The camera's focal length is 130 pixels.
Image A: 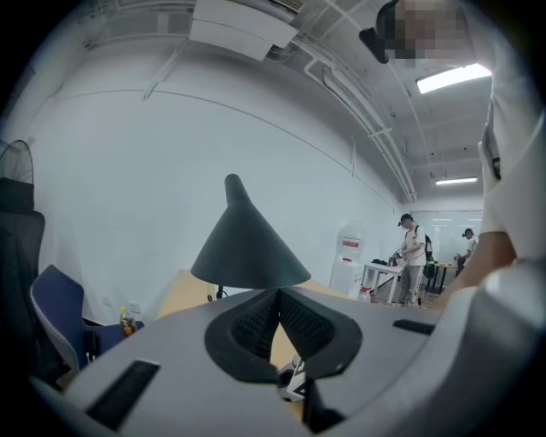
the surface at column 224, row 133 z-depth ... 901 mm
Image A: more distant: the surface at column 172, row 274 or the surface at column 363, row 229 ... The surface at column 363, row 229
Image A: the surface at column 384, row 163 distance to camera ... 2597 mm
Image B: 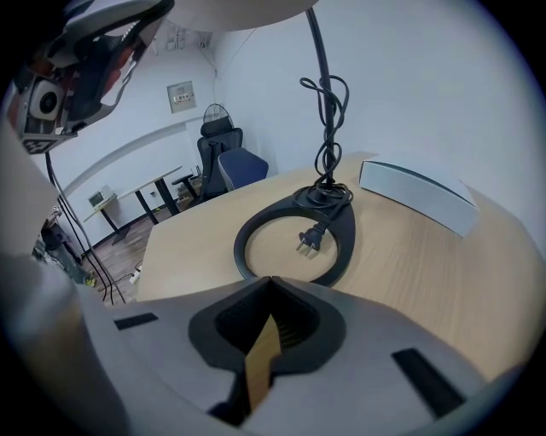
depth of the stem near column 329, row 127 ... 158 mm
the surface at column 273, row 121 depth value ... 1148 mm
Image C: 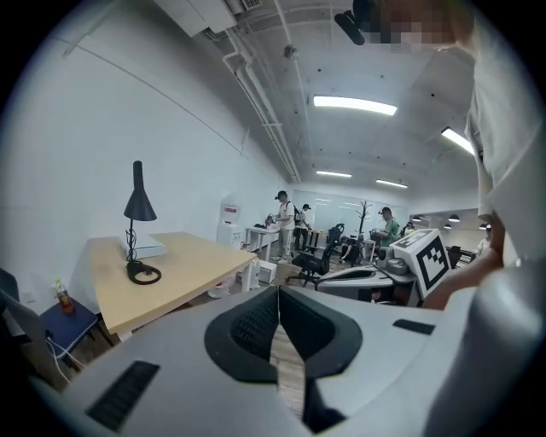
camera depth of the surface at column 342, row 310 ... 63 mm
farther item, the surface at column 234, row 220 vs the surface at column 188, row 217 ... The surface at column 234, row 220
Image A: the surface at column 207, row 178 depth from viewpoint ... 858 mm
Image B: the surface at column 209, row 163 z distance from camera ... 1043 mm
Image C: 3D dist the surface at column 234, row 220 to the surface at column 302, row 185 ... 4074 mm
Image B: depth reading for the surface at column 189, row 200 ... 1927 mm
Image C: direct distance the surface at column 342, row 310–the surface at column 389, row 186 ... 6723 mm
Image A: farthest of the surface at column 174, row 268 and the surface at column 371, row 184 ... The surface at column 371, row 184
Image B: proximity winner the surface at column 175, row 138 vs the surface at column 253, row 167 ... The surface at column 253, row 167
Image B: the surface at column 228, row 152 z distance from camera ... 733 mm
